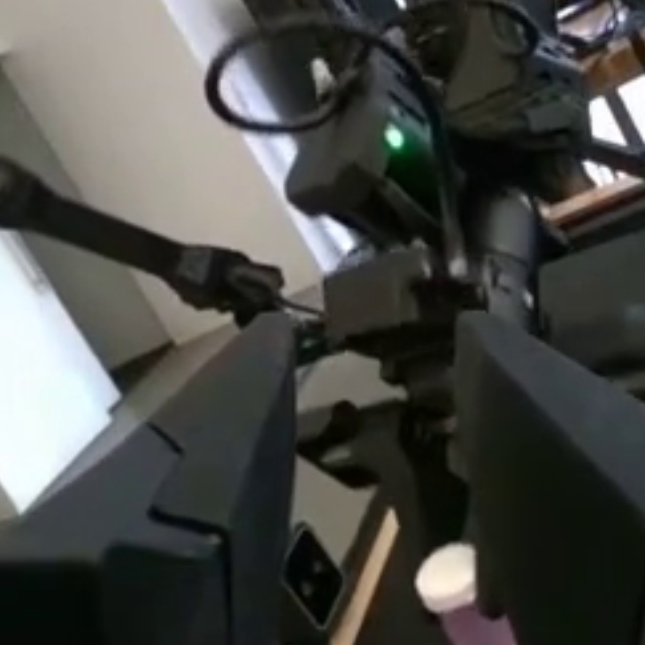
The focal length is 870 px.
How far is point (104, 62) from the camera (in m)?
4.37
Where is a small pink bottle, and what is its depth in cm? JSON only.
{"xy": [479, 633], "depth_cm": 32.7}
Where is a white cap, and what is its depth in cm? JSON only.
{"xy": [449, 566], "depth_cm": 33.2}
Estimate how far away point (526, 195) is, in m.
0.43
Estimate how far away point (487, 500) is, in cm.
9.3
